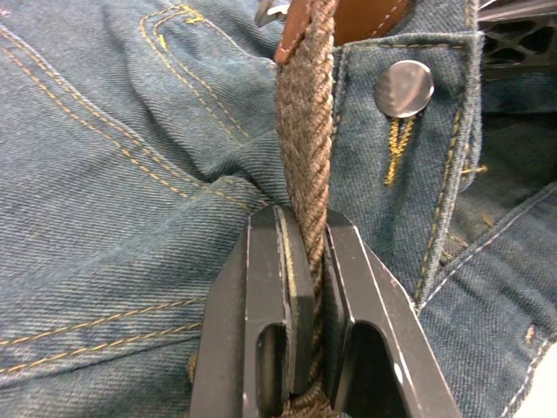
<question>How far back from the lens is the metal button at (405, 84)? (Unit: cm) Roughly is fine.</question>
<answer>About 9 centimeters</answer>
